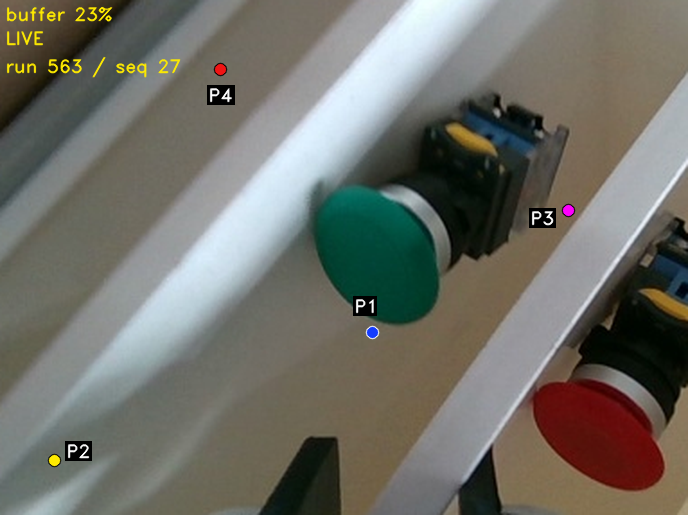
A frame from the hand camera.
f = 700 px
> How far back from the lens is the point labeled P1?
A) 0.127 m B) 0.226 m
B
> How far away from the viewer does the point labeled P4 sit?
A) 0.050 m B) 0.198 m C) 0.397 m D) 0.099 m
B
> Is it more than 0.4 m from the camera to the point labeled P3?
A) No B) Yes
A
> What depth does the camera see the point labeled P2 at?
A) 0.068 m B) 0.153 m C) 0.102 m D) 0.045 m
B
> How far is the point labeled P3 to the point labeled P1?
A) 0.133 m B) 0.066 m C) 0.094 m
C
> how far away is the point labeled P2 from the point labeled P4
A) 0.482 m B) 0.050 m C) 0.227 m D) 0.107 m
D
